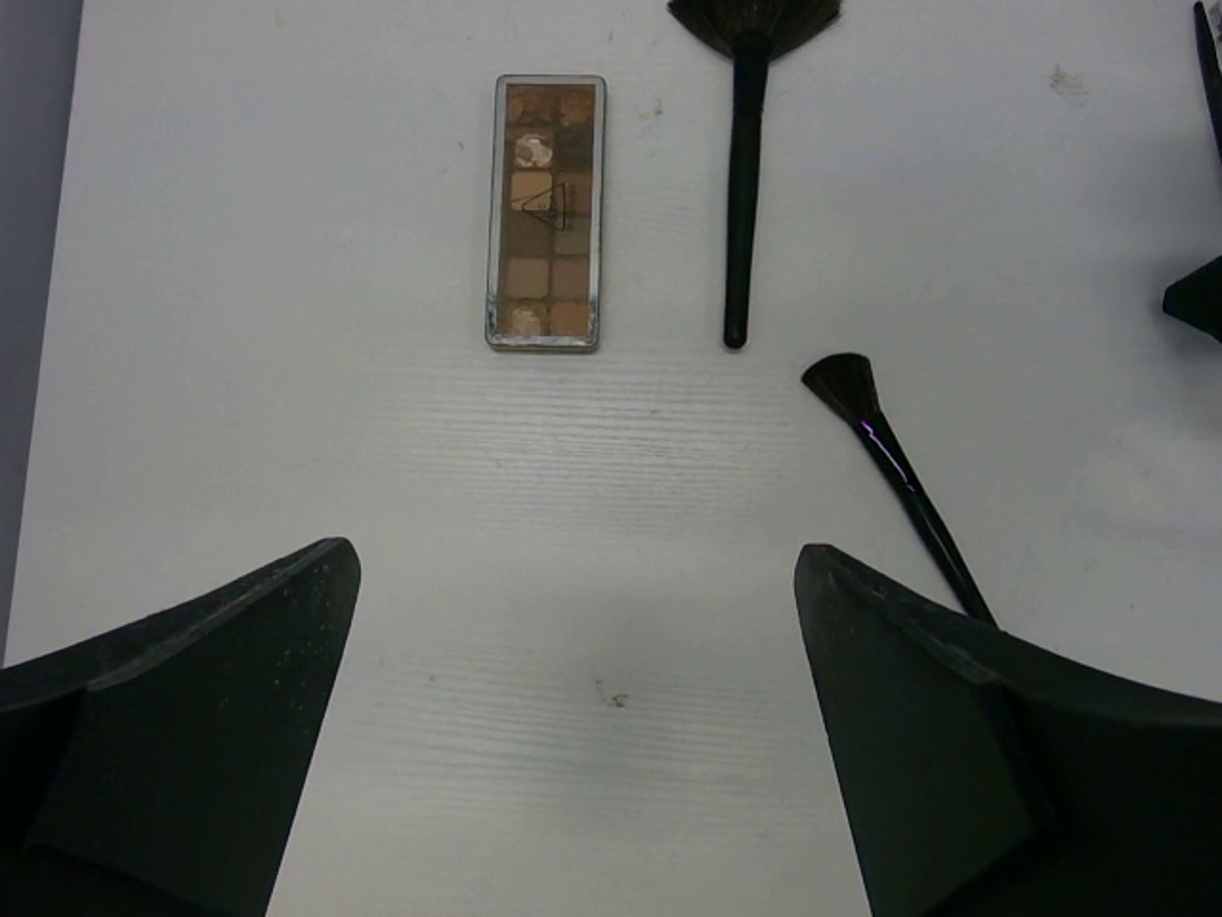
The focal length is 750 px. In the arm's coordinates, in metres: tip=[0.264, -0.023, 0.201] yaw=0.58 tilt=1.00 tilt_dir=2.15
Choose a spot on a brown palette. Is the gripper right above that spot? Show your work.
Brown palette: at (545, 211)
Going straight down, the gripper lands at: (593, 556)
Gap right in the picture: about -0.024 m
Gap up in the picture: about 0.157 m
Picture right, in the arm's axes = (cos(yaw), sin(yaw)) = (cos(0.58), sin(0.58)) = (0.836, 0.548)
Picture up, in the arm's axes = (-sin(yaw), cos(yaw)) = (-0.548, 0.836)
Move = gap right * picture right + gap up * picture up = -0.024 * (0.836, 0.548) + 0.157 * (-0.548, 0.836) = (-0.106, 0.118) m
New position = tip + move = (0.264, -0.023) + (-0.106, 0.118) = (0.158, 0.095) m
Distance to move = sqrt((-0.106)^2 + 0.118^2) = 0.159 m
Lined up (within 0.02 m)? 0.159 >= 0.02, so no
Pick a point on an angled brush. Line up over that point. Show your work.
Angled brush: at (896, 469)
Going straight down, the gripper lands at: (593, 556)
Gap right in the picture: about 0.133 m
Gap up in the picture: about 0.039 m
Picture right, in the arm's axes = (cos(yaw), sin(yaw)) = (cos(0.58), sin(0.58)) = (0.836, 0.548)
Picture up, in the arm's axes = (-sin(yaw), cos(yaw)) = (-0.548, 0.836)
Move = gap right * picture right + gap up * picture up = 0.133 * (0.836, 0.548) + 0.039 * (-0.548, 0.836) = (0.090, 0.105) m
New position = tip + move = (0.264, -0.023) + (0.090, 0.105) = (0.354, 0.082) m
Distance to move = sqrt(0.090^2 + 0.105^2) = 0.138 m
Lined up already (within 0.02 m)? 0.138 >= 0.02, so no
